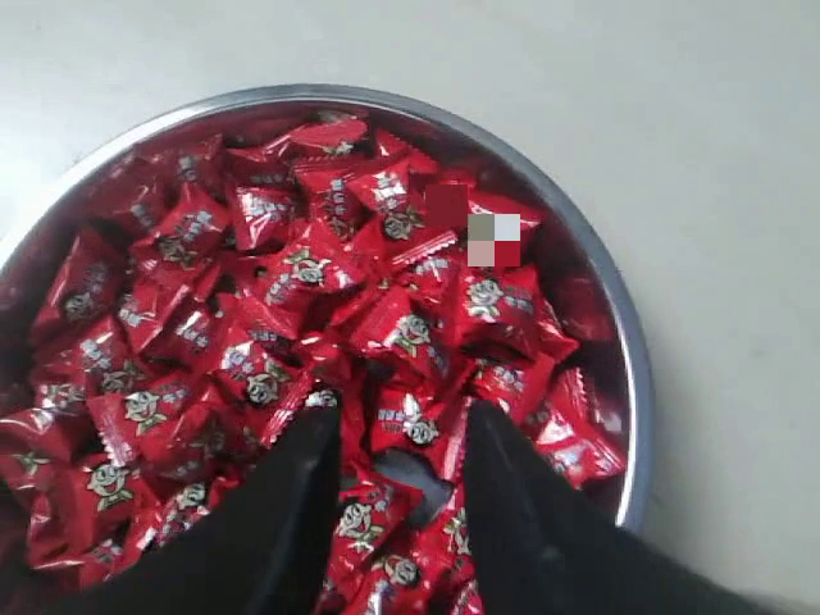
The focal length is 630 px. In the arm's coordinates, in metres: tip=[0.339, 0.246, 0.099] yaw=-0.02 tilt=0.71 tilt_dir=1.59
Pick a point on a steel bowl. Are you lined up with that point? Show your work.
Steel bowl: at (35, 246)
Where the gripper would land, going straight down: (409, 478)
Error right in the picture ≈ -0.136 m
Error up in the picture ≈ 0.077 m
Picture right, in the arm's axes = (cos(yaw), sin(yaw)) = (cos(-0.02), sin(-0.02)) = (1.000, -0.020)
Picture up, in the arm's axes = (-sin(yaw), cos(yaw)) = (0.020, 1.000)
Move = error right × picture right + error up × picture up = -0.136 × (1.000, -0.020) + 0.077 × (0.020, 1.000) = (-0.134, 0.080) m
Goal = tip + move = (0.339, 0.246) + (-0.134, 0.080) = (0.205, 0.326) m
Distance to move = √((-0.134)² + 0.080²) = 0.156 m
Lined up (within 0.02 m)? 0.156 ≥ 0.02, so no
